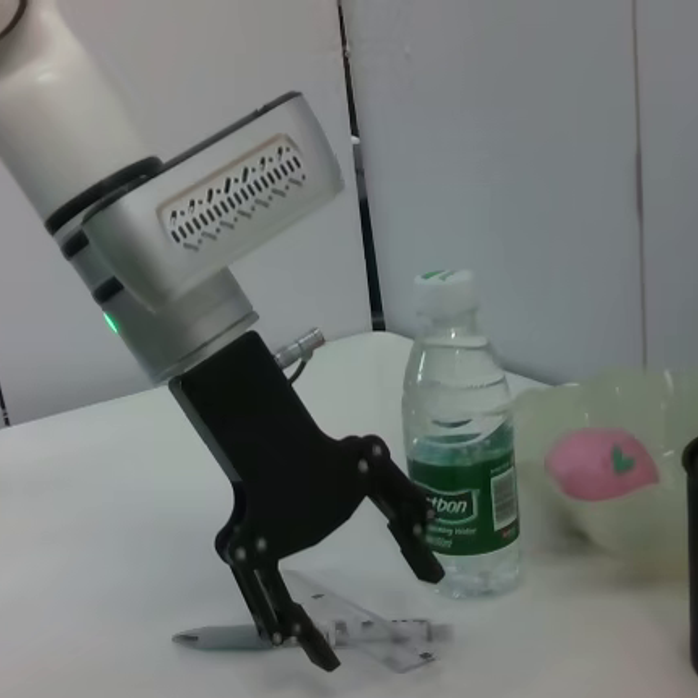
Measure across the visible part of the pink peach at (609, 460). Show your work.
Physical size ≈ 5.9 cm
Edge pixels: (556, 479), (646, 447)
Apparent size = √((646 − 556)² + (479 − 447)²) = 96 px
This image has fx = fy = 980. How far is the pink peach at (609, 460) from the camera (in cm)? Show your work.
Distance = focal length × physical size ÷ apparent size = 980 × 5.9 ÷ 96 = 60.2 cm
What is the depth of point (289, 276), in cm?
105.4
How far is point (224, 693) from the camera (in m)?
0.491
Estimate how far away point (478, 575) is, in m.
0.537
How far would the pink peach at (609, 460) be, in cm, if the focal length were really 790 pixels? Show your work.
Distance = focal length × physical size ÷ apparent size = 790 × 5.9 ÷ 96 = 48.6 cm
